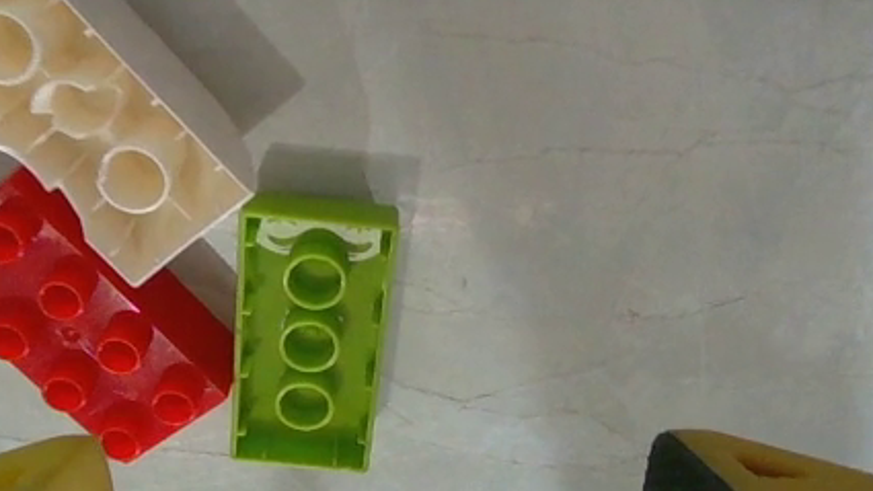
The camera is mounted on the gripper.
Question: To move the red brick at (x=72, y=335) toward the middle of the image, do I slide it left or right?
Answer: right

Question: Which direction in the picture, right or left, would the upturned cream brick at (x=79, y=99) travel if it were pushed directly away from the gripper?
Answer: left

Question: For someone standing across from the camera and looking straight back at it, is the red brick at (x=72, y=335) to the left or right of the green brick at (x=317, y=327)?
Answer: right

Question: After turning the picture upside down, would the green brick at (x=317, y=327) end up nearer the bottom edge than the upturned cream brick at (x=79, y=99)?
Answer: no

Question: For a grab at the centre of this view, which way would the grab be too far relative to the upturned cream brick at (x=79, y=99), left or right?
Answer: right

